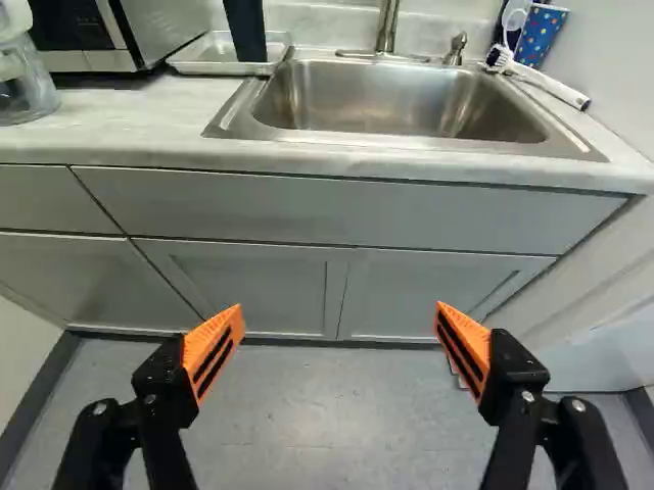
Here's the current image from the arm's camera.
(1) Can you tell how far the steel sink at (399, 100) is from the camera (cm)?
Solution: approx. 69.6 centimeters
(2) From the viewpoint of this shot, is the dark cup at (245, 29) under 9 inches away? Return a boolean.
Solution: false
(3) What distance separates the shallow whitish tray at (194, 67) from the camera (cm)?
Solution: approx. 49.4 centimeters
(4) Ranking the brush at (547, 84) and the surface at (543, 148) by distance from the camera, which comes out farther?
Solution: the brush at (547, 84)
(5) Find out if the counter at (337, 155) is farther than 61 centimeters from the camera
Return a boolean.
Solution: false
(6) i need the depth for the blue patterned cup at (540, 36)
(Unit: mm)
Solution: approx. 556 millimeters
